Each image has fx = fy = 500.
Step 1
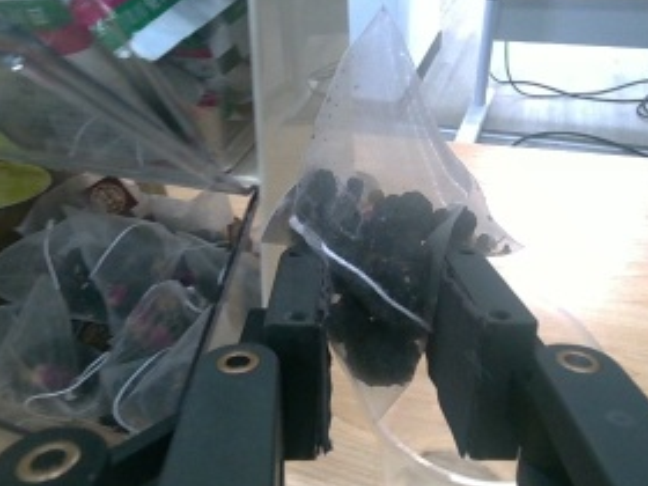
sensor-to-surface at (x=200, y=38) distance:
5.4 inches
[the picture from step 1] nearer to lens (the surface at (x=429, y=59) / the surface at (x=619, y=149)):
the surface at (x=619, y=149)
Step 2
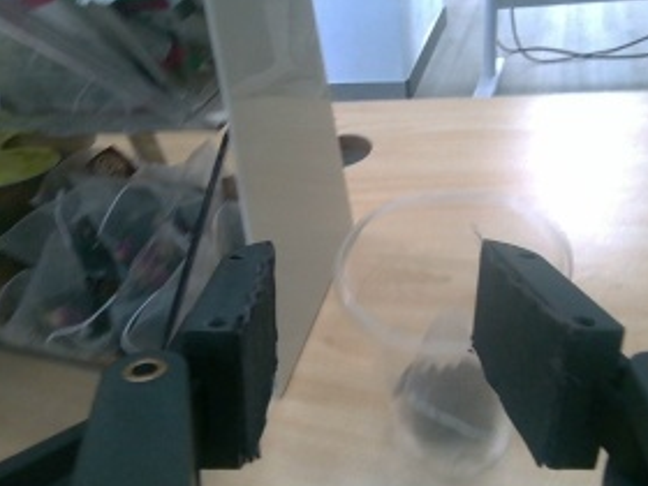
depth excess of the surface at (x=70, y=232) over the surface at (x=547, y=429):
6.4 inches
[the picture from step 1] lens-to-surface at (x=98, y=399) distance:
7.0 inches
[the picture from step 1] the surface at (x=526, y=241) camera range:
12.5 inches
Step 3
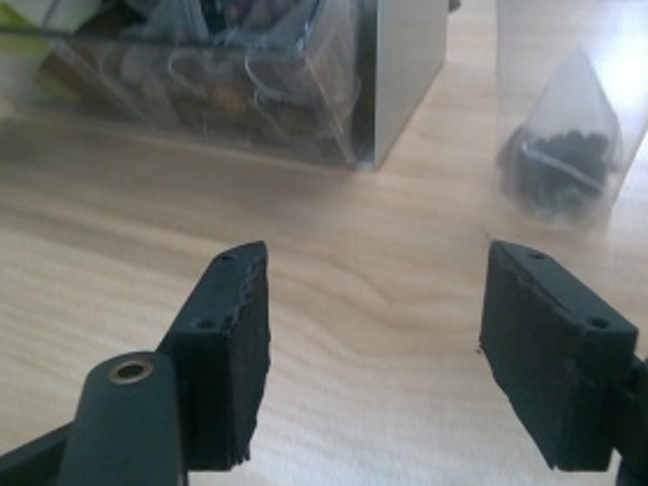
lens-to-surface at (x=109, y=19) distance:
9.9 inches
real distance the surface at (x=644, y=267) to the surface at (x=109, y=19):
10.3 inches
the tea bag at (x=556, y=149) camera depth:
7.3 inches
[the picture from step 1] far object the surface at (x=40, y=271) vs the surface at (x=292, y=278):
the surface at (x=40, y=271)
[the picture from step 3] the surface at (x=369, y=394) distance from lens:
6.2 inches
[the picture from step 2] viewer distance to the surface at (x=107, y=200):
9.4 inches
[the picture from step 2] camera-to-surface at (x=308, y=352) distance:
9.9 inches
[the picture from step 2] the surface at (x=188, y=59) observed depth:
6.8 inches
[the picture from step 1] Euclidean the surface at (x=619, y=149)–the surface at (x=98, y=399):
68.3 inches
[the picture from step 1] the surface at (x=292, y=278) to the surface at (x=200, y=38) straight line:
3.3 inches
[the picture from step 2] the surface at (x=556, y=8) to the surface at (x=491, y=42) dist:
28.1 inches
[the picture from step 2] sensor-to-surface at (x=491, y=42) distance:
65.9 inches
